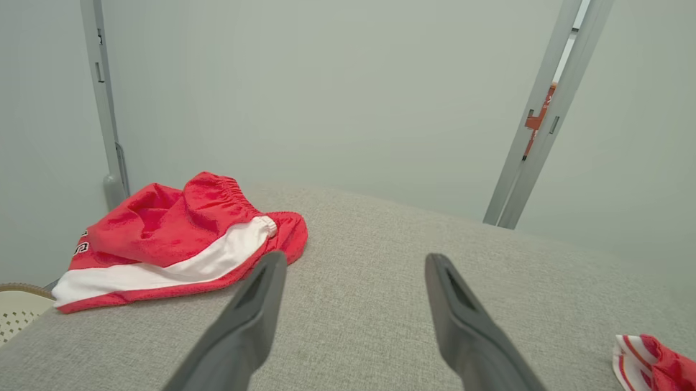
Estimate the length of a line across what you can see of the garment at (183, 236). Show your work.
Real size: about 21.6 cm
Opposite edges: (71, 261), (292, 212)
Size in pixels = sqrt((292 - 71)^2 + (261 - 212)^2) = 226 px
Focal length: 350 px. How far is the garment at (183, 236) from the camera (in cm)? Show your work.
Depth = focal length * real size / size in pixels = 350 * 21.6 / 226 = 33.5 cm
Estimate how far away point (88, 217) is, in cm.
72.9
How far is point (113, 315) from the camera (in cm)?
27.4
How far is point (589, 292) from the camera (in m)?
0.372
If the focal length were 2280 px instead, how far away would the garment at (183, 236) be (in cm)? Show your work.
Depth = focal length * real size / size in pixels = 2280 * 21.6 / 226 = 217.9 cm
